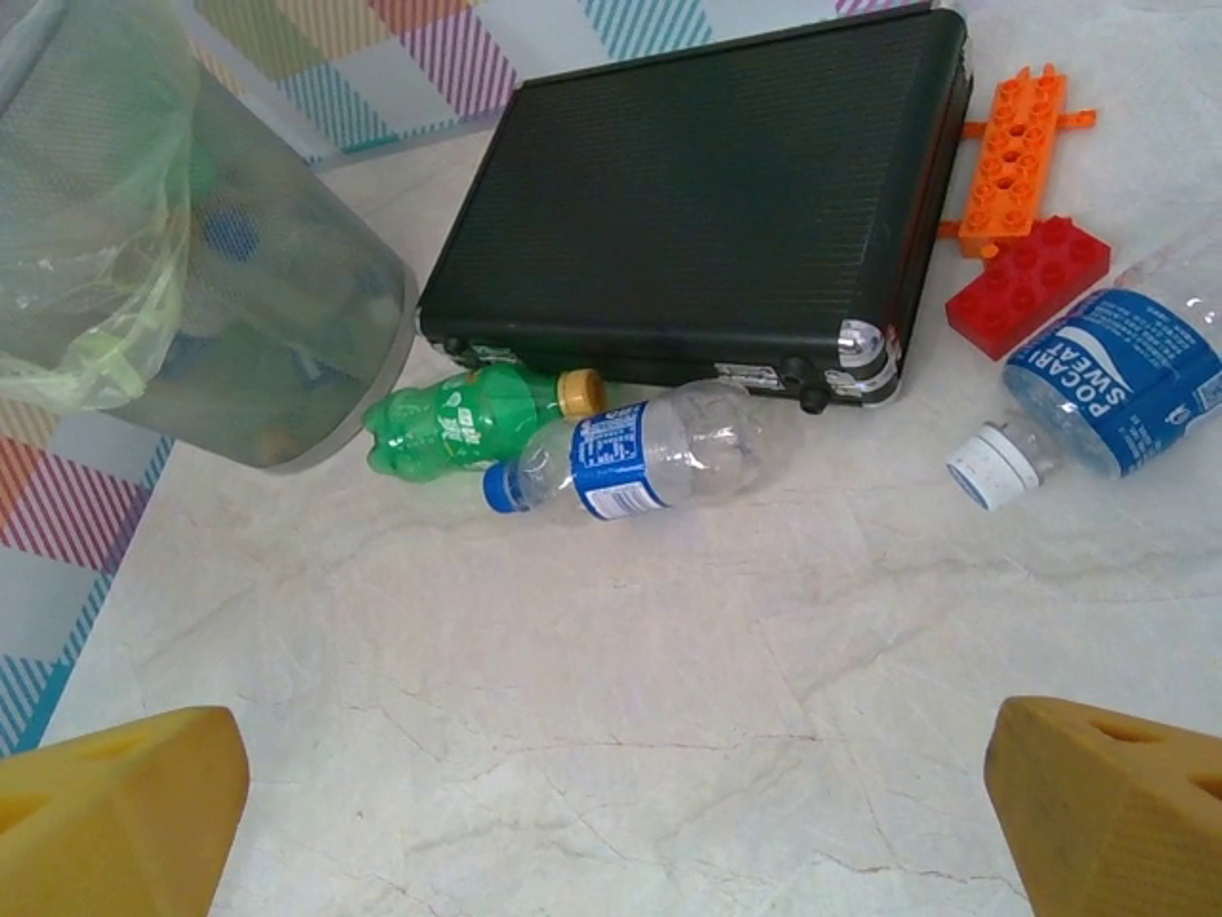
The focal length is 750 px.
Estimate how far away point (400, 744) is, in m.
0.436
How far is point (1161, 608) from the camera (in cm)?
28.4
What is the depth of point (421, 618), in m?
0.466
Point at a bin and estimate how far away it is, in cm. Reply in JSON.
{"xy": [172, 249], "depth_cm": 41.5}
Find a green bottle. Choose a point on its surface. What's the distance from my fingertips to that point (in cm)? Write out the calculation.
Where the fingertips would meet: at (614, 744), depth: about 9.3 cm
Green bottle: at (459, 421), depth: about 43.3 cm
Forward = object depth - fingertip depth = 43.3 - 9.3 = 34.0 cm
Right of the fingertips: about -8.4 cm
Down from the fingertips: about -5.8 cm
Total distance = sqrt(forward^2 + right^2 + down^2) = sqrt(34.0^2 + (-8.4)^2 + (-5.8)^2) = 35.5 cm
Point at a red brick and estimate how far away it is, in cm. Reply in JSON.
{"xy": [1022, 287], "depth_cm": 33.8}
